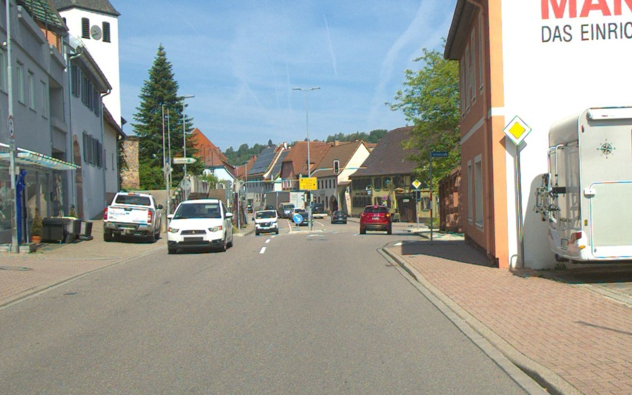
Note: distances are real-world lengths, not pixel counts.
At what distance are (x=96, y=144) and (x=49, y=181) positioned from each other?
46.1 feet

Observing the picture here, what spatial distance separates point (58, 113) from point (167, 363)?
29.7 metres

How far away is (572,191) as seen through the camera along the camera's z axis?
43.5 feet

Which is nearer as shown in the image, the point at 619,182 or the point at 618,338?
the point at 618,338

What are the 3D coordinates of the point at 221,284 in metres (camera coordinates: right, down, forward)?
(-1.70, 1.50, 14.37)

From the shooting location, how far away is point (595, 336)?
8175 mm

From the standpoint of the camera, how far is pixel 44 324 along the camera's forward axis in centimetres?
1068

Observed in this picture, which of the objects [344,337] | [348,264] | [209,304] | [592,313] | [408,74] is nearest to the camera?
[344,337]

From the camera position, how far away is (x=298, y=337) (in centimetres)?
887

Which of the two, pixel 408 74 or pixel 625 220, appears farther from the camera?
pixel 408 74

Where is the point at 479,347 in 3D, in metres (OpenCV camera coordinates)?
(1.69, 1.48, 8.14)

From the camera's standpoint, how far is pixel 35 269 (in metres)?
17.9

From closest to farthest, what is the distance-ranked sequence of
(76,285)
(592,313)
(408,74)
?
(592,313) → (76,285) → (408,74)

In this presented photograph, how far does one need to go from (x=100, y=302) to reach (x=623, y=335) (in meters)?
7.98

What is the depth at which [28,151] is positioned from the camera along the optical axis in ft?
84.4

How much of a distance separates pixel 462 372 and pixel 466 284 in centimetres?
720

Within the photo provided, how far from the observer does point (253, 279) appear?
50.7 ft

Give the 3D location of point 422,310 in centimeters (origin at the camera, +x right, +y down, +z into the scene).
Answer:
(150, 152, 1107)

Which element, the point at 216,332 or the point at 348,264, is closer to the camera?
the point at 216,332

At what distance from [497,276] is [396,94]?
28.5 metres

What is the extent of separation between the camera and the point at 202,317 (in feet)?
34.0

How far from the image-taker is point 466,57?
21.9 meters

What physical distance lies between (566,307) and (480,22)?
8238 millimetres
